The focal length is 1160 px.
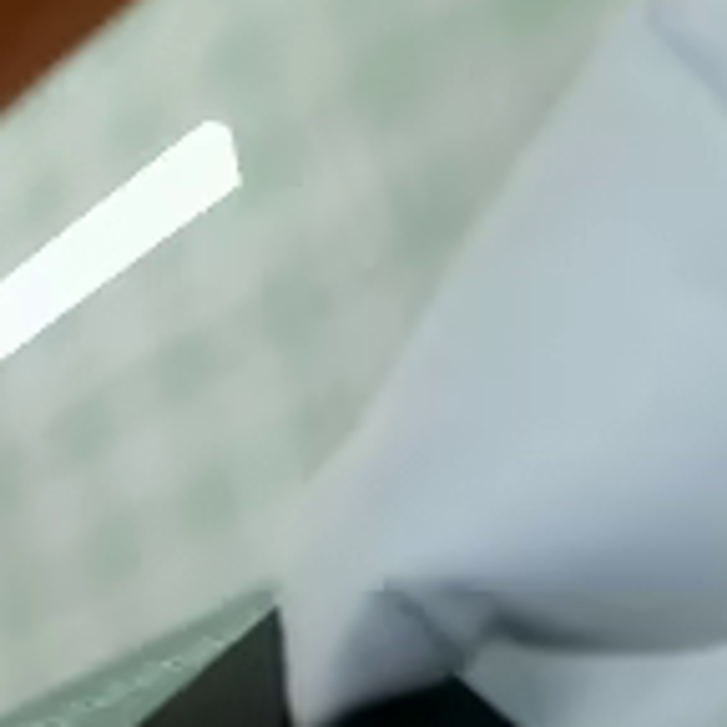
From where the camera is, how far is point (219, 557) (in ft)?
1.980

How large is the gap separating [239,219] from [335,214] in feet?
0.208

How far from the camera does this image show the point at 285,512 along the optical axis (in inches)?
22.95

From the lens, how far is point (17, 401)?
70.6 cm

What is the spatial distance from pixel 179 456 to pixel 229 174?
15.7cm

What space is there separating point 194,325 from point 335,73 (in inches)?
6.05

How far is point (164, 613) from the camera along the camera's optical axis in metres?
0.621

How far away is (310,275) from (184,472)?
129mm

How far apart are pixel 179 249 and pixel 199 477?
129 mm

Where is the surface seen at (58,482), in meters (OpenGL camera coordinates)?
(-0.181, -0.070, -0.677)

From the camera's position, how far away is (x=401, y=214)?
56.8cm

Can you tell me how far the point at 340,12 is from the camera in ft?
2.001

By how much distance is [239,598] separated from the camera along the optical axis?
59.2 centimetres

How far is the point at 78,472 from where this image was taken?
0.668 m

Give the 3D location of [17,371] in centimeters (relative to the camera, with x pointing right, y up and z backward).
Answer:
(-21.4, -0.5, -70.9)

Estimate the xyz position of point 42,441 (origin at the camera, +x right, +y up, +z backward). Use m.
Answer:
(-0.193, -0.047, -0.689)

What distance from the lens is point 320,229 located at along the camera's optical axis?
1.949ft

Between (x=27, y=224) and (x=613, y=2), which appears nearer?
(x=613, y=2)

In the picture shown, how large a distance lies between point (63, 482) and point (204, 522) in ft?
0.372
